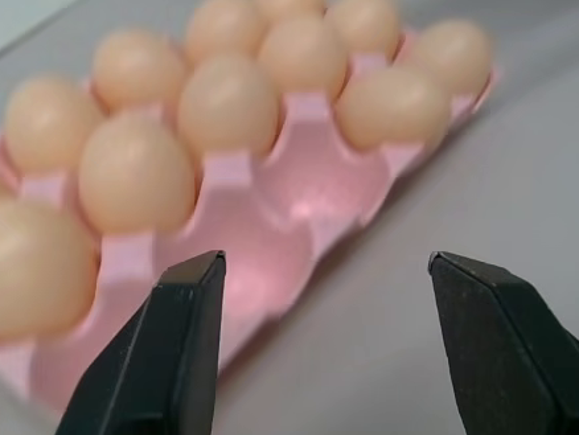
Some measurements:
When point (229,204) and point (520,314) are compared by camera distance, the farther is point (229,204).
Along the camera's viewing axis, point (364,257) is 20 cm out.
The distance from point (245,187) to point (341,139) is 5 cm.
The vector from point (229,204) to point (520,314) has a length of 12 cm.
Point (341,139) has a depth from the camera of 21 cm.
